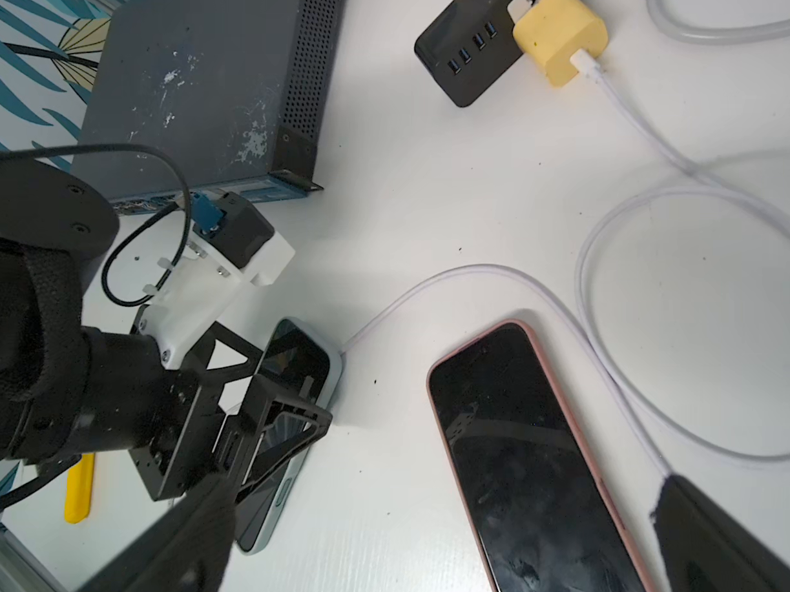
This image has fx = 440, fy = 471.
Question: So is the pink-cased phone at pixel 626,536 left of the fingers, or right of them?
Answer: right

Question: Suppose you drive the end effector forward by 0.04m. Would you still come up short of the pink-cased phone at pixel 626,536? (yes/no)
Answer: Yes

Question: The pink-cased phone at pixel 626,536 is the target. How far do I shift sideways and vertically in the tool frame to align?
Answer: 0.083m right and 0.110m down

